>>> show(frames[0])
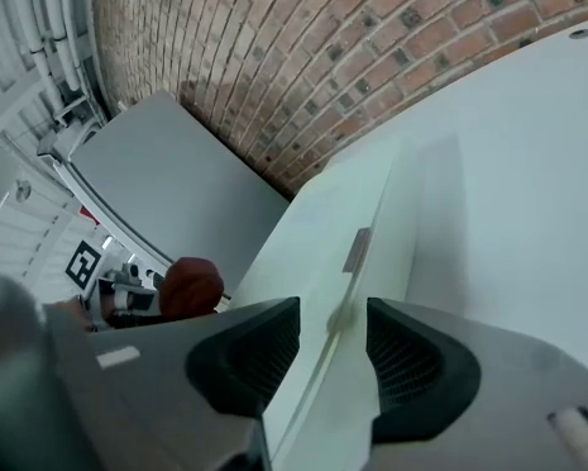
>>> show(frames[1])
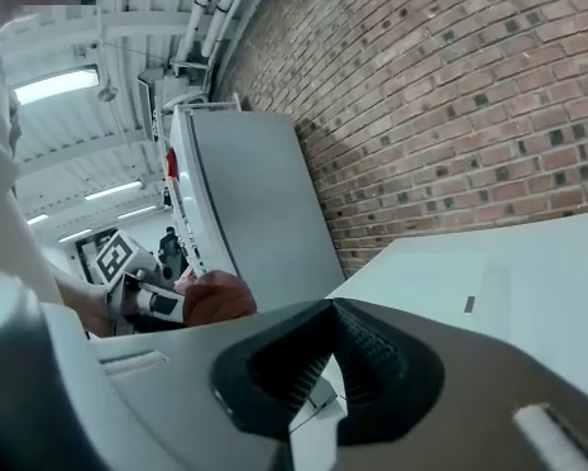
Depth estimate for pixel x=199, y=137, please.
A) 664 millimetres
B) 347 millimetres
A
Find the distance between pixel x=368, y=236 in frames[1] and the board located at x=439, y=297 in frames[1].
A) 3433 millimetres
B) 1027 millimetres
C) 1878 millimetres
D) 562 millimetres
D
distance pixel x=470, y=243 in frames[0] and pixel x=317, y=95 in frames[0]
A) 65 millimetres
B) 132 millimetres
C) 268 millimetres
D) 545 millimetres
D
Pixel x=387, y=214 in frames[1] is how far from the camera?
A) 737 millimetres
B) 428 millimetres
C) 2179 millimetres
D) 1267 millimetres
A
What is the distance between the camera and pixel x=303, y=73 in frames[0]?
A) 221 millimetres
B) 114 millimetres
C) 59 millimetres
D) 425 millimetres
D
